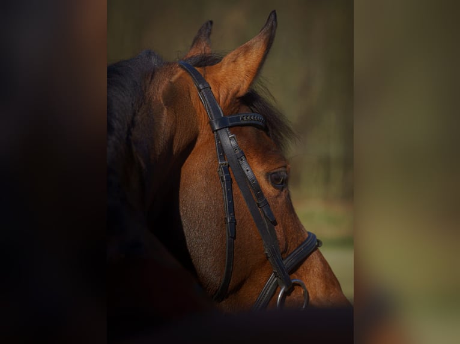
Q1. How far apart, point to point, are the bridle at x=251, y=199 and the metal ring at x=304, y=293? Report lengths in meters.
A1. 0.24 metres

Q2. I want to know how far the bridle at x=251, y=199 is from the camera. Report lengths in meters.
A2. 1.17 metres

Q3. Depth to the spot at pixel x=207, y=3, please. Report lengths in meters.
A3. 1.45 metres

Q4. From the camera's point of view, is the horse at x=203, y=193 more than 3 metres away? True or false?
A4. false

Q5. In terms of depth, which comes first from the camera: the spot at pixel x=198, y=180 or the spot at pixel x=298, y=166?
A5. the spot at pixel x=198, y=180

